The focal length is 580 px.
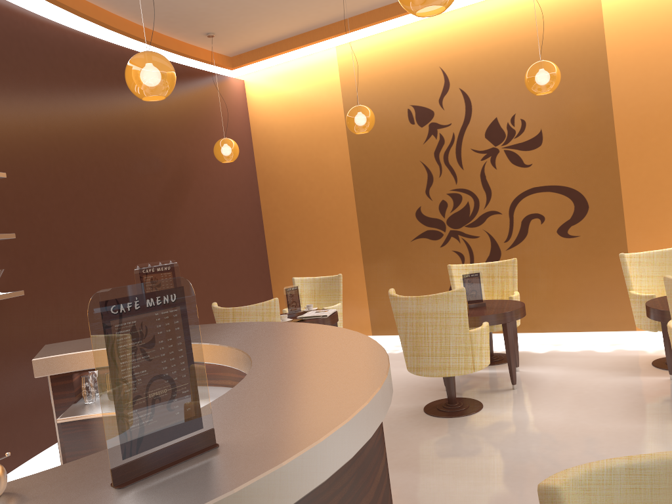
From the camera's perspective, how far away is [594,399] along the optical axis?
4.50 metres

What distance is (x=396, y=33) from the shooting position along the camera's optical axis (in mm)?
7052

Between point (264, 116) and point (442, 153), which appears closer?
point (442, 153)

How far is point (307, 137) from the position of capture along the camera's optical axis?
7825 mm

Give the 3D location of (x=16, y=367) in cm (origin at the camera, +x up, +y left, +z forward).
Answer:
(-88, 245, 447)

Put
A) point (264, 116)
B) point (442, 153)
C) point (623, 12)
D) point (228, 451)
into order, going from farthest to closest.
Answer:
point (264, 116) → point (442, 153) → point (623, 12) → point (228, 451)

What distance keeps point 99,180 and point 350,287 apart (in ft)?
11.2

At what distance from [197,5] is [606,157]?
4.50 meters

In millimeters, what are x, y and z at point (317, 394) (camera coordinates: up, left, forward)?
(-420, 53, 1719)

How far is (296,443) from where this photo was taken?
4.39ft

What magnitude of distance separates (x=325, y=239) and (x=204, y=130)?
6.92ft

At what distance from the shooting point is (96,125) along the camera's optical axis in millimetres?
5791

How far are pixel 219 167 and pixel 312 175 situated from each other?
1234mm

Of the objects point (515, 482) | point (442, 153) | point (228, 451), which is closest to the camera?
point (228, 451)

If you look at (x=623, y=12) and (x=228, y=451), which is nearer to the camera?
(x=228, y=451)

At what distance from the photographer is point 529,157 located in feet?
21.1

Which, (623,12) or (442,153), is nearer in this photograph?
(623,12)

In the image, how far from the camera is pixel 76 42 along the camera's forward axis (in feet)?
18.5

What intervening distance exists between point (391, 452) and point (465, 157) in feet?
12.8

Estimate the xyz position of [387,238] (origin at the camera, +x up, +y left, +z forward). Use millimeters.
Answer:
(171, -654, 7391)

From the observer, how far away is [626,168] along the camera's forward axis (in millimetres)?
5977

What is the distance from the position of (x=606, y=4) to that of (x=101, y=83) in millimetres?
5199

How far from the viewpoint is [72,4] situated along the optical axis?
530 cm
